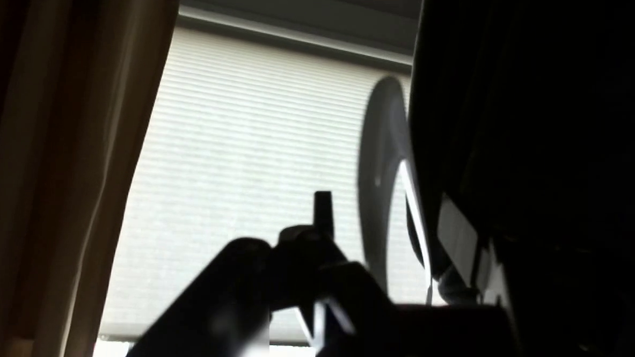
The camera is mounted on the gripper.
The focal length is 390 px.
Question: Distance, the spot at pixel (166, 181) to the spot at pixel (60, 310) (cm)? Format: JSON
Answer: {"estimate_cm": 40.3}

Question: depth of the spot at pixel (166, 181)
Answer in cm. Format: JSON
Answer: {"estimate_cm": 111.0}

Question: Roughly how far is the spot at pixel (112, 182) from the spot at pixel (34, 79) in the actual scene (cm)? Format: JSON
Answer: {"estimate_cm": 27.0}

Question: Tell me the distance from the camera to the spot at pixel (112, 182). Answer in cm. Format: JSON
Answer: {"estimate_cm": 94.6}

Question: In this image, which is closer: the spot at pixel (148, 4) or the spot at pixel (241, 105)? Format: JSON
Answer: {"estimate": "spot at pixel (148, 4)"}

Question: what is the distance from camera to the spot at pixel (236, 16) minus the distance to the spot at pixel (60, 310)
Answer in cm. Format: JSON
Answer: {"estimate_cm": 39.2}

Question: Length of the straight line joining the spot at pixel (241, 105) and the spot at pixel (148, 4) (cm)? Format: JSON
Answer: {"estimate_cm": 35.7}

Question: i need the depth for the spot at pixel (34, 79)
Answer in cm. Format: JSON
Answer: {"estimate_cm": 84.1}

